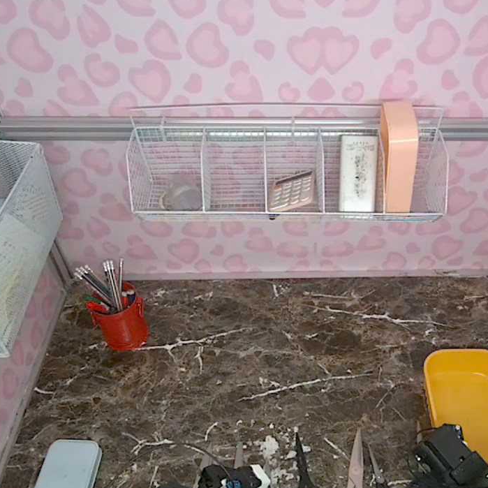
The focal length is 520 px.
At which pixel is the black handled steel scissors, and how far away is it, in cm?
(241, 471), 65.4 cm
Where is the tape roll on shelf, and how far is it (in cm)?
(187, 197), 97.5 cm
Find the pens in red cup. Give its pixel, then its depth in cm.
(111, 293), 106.8 cm
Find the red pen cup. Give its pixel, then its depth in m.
(127, 329), 1.110 m
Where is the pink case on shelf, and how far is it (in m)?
(400, 121), 0.835 m
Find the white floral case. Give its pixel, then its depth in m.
(358, 153), 0.939 m
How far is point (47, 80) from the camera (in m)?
0.92
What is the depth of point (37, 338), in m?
1.17
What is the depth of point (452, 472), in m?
0.68
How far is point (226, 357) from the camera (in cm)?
109.0
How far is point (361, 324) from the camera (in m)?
1.14
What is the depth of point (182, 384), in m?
1.05
